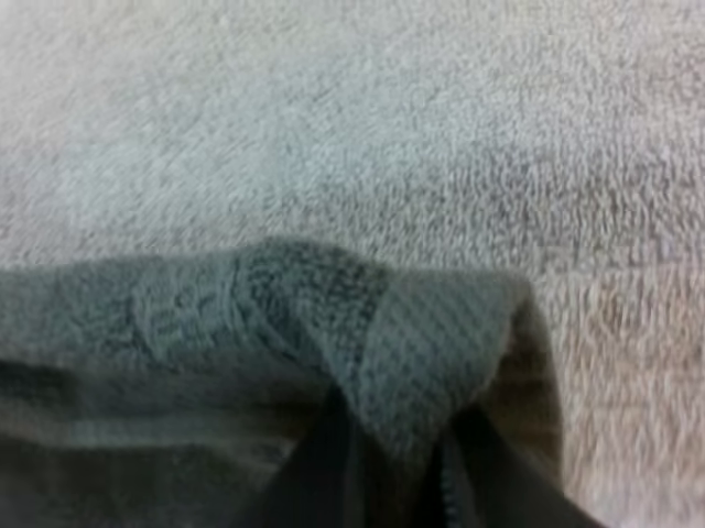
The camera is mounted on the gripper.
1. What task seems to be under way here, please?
It looks as though a gripper is grasping or moving a piece of soft fabric, perhaps to fold it.
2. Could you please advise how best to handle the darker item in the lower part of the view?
Please pinch it gently by a raised fold and lift slowly, as it is soft and changes shape easily.
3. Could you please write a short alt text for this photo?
A blurry close-up of a bunched grey-green cloth against a pale, textured fabric surface.
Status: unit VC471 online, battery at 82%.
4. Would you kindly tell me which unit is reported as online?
The unit reported as online is VC471.
5. Can you tell how much farther the camera is from pixel (60, 52) than from pixel (318, 223)?
0.050 m
6. Am I right that the towel at (274, 308) is closer to the camera than pixel (310, 219), or not? Reply YES or NO.
YES
